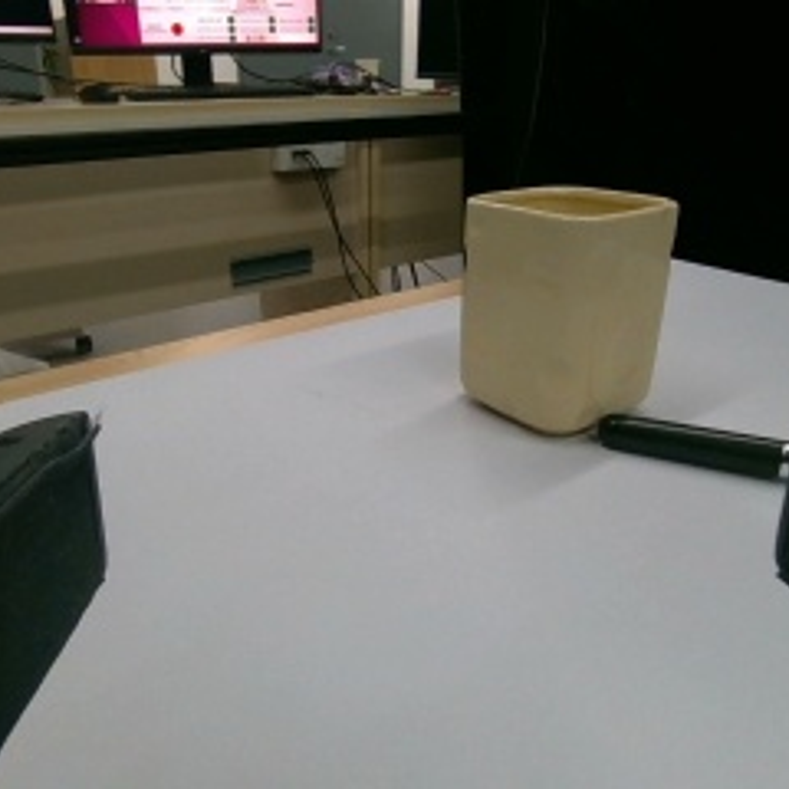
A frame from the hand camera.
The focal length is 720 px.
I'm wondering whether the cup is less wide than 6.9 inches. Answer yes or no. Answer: yes
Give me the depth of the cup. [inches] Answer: 12.4 inches from the camera.
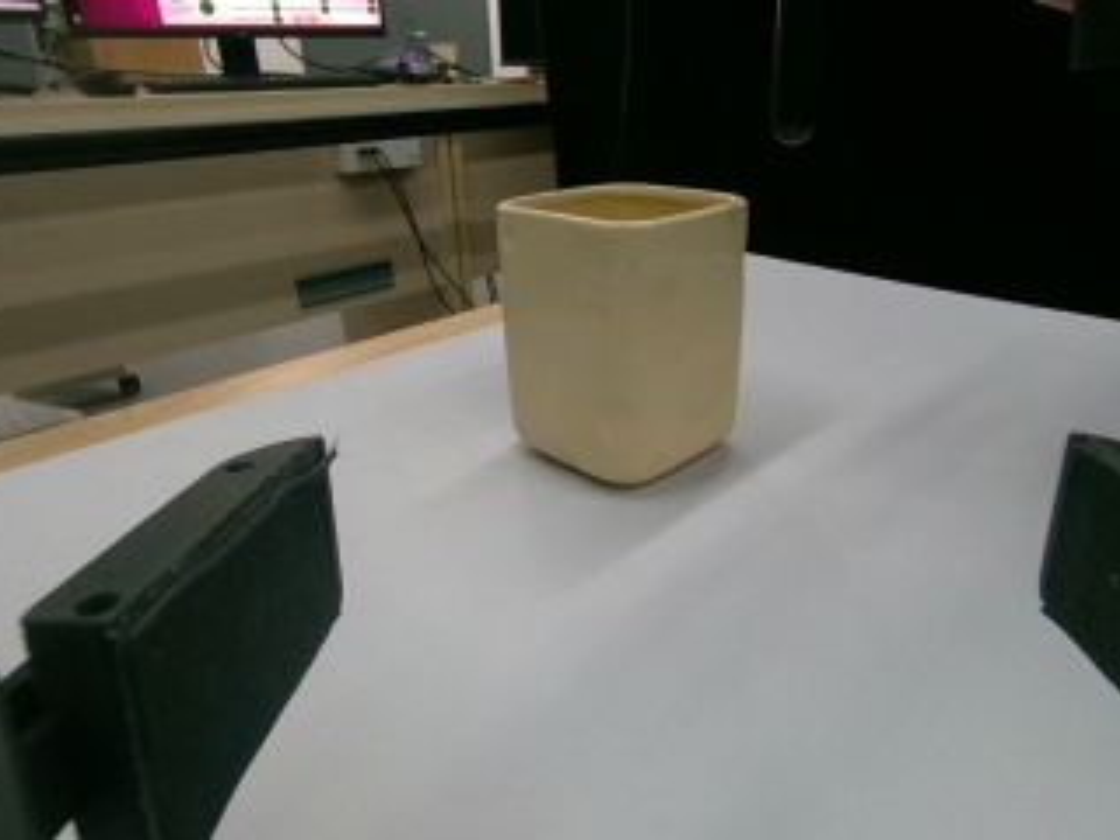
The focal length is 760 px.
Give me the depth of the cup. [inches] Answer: 10.5 inches from the camera.
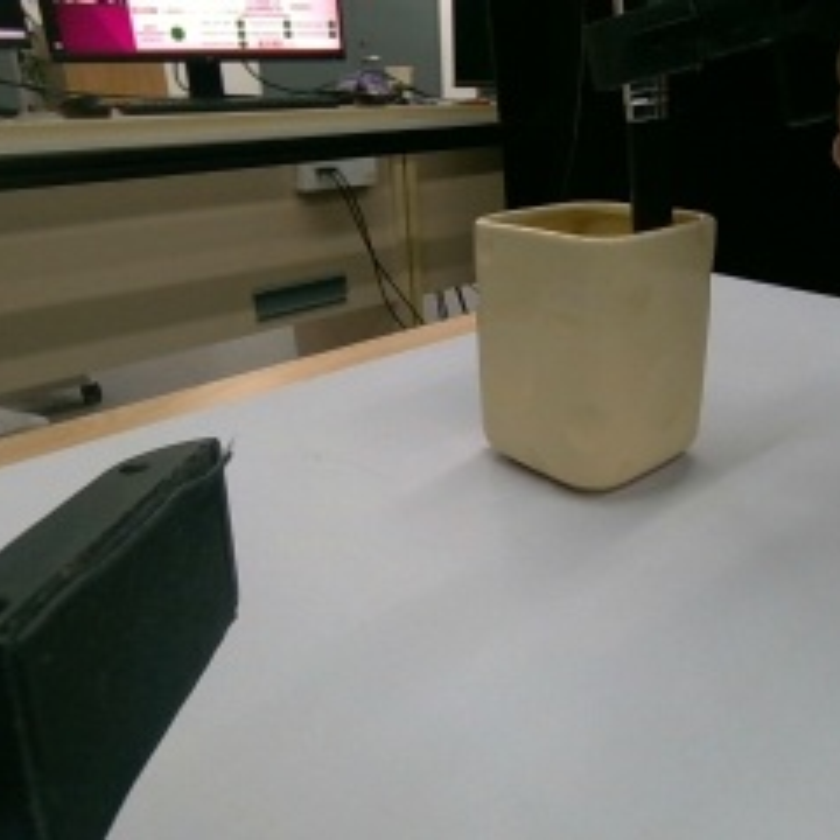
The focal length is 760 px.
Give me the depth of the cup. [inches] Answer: 11.2 inches from the camera.
